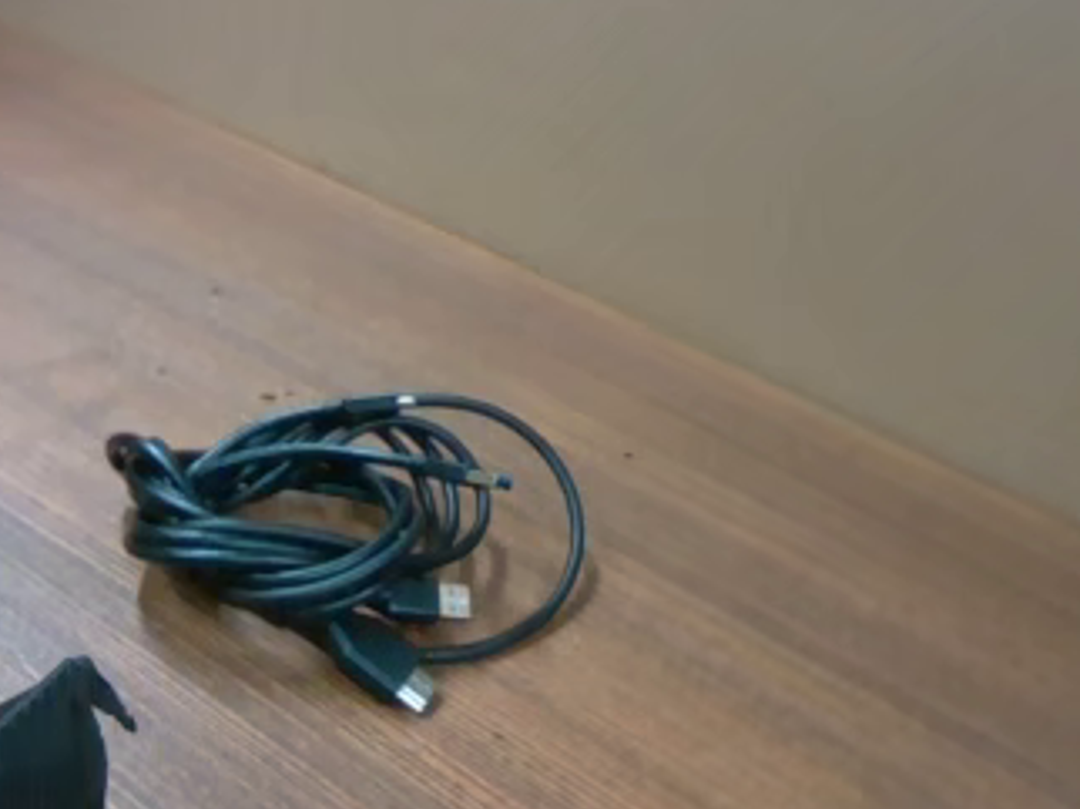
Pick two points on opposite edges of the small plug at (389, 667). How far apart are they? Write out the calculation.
True span: about 4.0 cm
Edges: (333, 622), (430, 700)
Span in pixels = sqrt((430 - 333)^2 + (700 - 622)^2) = 124 px
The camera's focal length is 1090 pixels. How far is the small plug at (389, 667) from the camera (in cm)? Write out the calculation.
Depth = focal length * true span / span in pixels = 1090 * 4.0 / 124 = 35.2 cm
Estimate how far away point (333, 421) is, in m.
0.423
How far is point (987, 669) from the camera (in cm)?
45.6
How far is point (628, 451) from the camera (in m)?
0.536
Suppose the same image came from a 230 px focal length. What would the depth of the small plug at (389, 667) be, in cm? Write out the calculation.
Depth = focal length * true span / span in pixels = 230 * 4.0 / 124 = 7.4 cm
